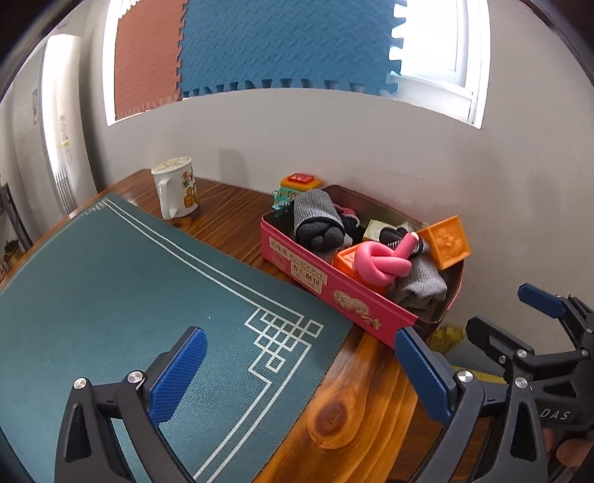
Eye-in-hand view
1. What's the additional depth of the white cartoon mug at 176,193 compared with the green mat at 111,297? Answer in metres.
0.120 m
2. What's the additional depth of the point at 175,235 compared with the point at 398,294? Answer in metres.
0.130 m
3. What's the additional depth of the orange cube at 446,242 compared with the knotted pink foam tube at 379,260? Answer in metres.
0.031 m
4. Compared with the point at 260,356, is the point at 483,311 farther from the camera? Answer yes or no.
Yes
5. i need the depth for the pink tin box at 336,295
Answer in metres.
0.242 m
6. Which has the larger depth value, the point at 463,281 or the point at 292,315?
The point at 463,281
7. Check: the point at 314,125 nearer than 0.7 m to camera? Answer yes or no.
Yes
8. How far is the green mat at 111,297 to the white cartoon mug at 176,193? Answer in metres.
0.220 m
